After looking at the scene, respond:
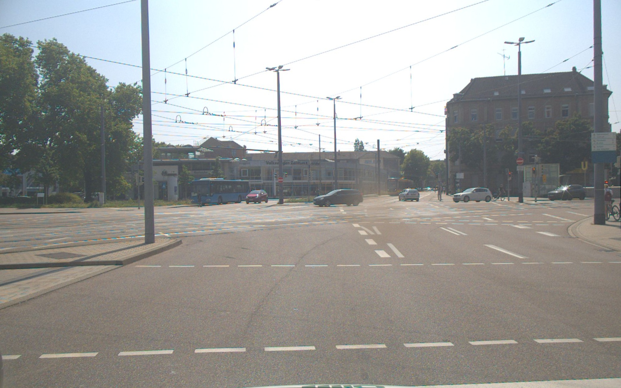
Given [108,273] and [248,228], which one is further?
[248,228]

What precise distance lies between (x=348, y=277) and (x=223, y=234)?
30.7 feet

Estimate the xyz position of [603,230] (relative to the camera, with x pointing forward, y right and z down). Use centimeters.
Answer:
(1946, 1073, 139)

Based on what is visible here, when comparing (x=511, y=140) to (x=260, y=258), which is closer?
(x=260, y=258)

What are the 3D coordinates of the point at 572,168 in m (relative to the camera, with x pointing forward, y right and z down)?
(78.94, 38.84, -3.18)

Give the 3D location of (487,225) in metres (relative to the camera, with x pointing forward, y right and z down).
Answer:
(22.30, 7.33, 1.40)

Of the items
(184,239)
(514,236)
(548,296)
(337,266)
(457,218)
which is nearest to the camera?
(548,296)

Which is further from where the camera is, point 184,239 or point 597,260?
point 184,239

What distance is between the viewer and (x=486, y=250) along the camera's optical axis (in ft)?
45.5

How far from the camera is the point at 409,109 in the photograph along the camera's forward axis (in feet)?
95.2

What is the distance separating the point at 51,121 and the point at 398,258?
70.8 meters

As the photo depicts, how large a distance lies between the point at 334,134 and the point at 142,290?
6990 centimetres

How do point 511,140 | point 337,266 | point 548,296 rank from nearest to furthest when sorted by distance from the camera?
point 548,296 → point 337,266 → point 511,140

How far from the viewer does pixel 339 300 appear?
24.4 feet

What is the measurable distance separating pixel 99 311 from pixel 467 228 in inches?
660

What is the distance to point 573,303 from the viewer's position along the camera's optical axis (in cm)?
728

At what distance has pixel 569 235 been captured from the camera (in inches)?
714

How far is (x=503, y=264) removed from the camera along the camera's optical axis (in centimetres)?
1132

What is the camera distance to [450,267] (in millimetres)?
10795

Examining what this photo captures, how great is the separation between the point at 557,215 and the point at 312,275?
75.9 ft

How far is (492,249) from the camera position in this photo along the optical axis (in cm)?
1426

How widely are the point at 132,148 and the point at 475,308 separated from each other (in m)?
77.6

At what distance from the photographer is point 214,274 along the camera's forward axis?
9787mm
